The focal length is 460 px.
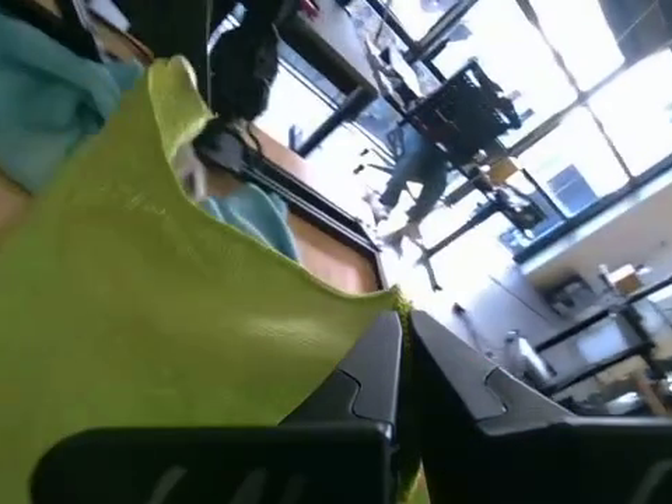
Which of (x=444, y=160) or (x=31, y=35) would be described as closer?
(x=31, y=35)

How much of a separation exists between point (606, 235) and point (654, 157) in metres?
0.805

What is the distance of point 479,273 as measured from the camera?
13.544 feet

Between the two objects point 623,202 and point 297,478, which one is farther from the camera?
point 623,202

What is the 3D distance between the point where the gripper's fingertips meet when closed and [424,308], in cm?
295.3

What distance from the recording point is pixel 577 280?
4.523 metres

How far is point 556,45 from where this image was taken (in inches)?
130.27

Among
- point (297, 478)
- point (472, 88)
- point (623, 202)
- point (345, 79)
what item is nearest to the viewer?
point (297, 478)

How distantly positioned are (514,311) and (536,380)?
0.957 meters

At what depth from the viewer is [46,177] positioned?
0.427 metres

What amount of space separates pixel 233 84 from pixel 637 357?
3.326 metres

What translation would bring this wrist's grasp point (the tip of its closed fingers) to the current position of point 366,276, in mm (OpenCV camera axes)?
(37, 24, 683)

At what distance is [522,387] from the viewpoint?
2.65 inches

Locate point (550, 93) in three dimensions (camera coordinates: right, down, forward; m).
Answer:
(1.736, -1.284, 3.557)

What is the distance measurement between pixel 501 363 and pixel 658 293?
1.197 meters

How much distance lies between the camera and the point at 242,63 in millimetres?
549

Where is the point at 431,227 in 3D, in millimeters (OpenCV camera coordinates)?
(850, -217, 3970)

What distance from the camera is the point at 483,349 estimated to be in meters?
3.218

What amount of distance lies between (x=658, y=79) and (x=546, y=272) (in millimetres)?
1979

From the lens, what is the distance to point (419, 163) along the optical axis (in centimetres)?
314.7

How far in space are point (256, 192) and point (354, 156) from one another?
270.9 centimetres

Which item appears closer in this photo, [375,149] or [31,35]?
[31,35]

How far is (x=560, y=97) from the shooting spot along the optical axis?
140.70 inches

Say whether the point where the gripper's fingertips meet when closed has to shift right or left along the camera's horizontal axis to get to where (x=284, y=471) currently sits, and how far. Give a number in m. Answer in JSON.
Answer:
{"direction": "left", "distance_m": 0.021}

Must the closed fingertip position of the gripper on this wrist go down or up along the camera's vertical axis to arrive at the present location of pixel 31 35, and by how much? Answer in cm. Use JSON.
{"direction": "up", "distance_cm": 23.3}

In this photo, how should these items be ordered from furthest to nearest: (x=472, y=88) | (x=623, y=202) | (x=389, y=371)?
(x=623, y=202) → (x=472, y=88) → (x=389, y=371)

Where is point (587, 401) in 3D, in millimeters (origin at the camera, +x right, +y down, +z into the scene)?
(1627, 964, 2828)
